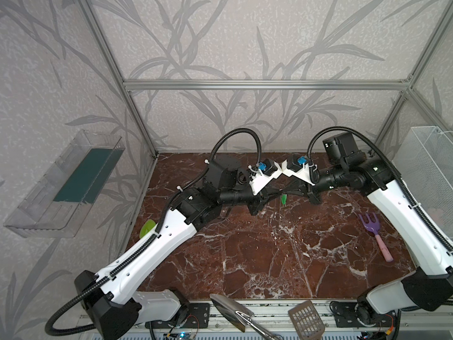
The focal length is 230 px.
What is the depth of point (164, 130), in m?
1.170
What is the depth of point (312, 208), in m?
1.016
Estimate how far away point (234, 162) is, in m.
0.515
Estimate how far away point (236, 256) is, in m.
0.888
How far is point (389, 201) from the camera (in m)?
0.451
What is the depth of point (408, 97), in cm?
97.7
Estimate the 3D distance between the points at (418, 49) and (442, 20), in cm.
10.5
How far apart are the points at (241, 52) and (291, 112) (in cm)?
36.2
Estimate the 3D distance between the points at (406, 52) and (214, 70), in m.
0.754
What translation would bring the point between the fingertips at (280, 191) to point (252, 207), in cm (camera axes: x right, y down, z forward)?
-7.8, 3.6, -6.0
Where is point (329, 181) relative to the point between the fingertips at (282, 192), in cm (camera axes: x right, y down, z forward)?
10.5, -3.3, -9.0
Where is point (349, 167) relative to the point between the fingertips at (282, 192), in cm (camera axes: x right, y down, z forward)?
13.5, -6.8, -13.5
